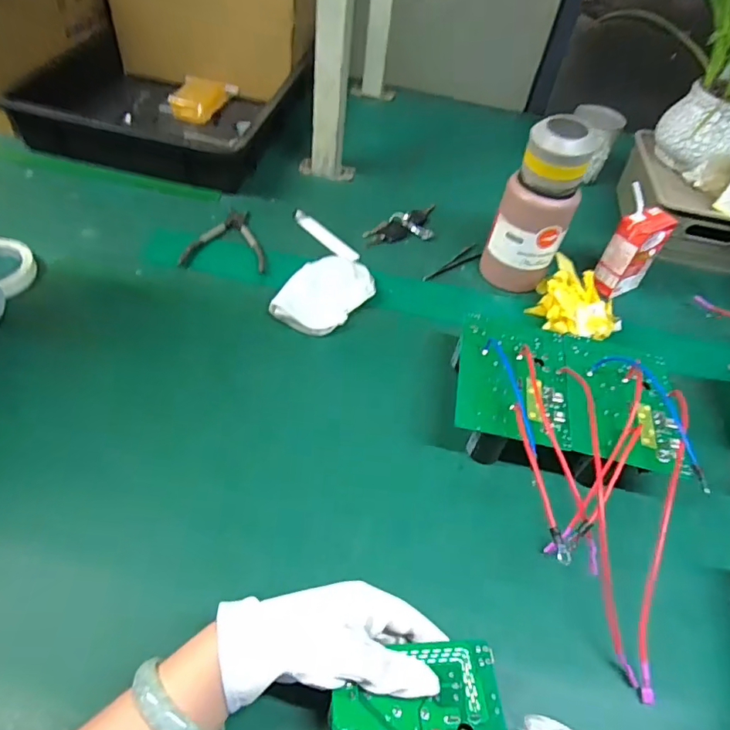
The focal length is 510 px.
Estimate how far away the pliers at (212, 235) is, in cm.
69.3
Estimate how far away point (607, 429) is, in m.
0.430
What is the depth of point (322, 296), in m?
0.612
